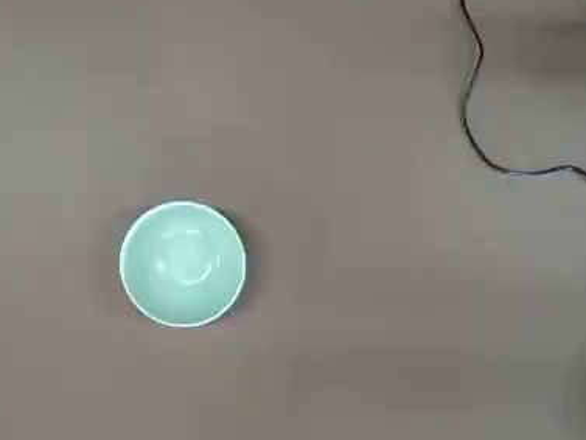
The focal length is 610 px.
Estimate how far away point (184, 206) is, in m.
0.587
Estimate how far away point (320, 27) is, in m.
0.599
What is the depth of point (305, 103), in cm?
60.9
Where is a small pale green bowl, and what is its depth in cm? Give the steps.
Location: (182, 260)
Endpoints: (120, 264), (246, 264)
Size in the image = 246 - 120 = 126 px
Physical size ≈ 12.4 cm
Depth = focal length · physical size / size in the image = 610 · 12.4 / 126 = 60.0 cm
